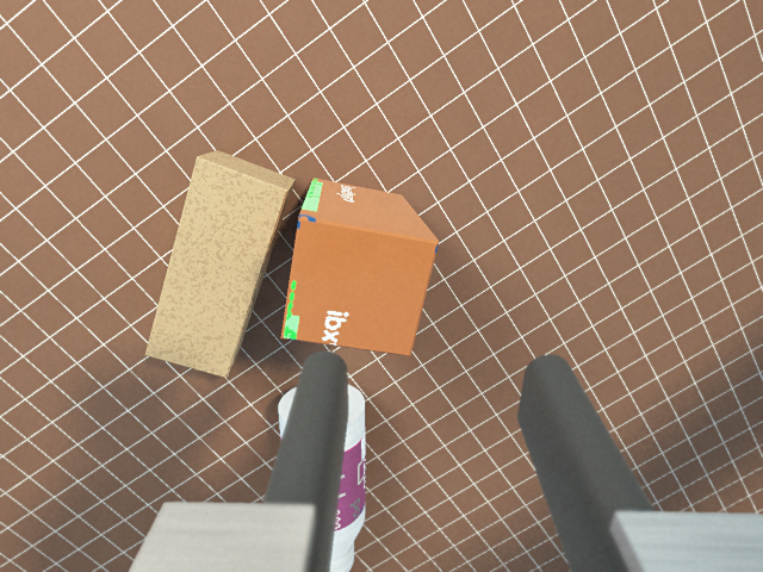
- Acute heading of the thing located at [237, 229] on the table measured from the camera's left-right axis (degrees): 69°
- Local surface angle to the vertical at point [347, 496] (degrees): 56°
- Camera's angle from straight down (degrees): 20°
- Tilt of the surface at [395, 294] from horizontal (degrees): 0°
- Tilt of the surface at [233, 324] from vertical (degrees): 90°
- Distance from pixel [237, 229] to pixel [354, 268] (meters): 0.07 meters
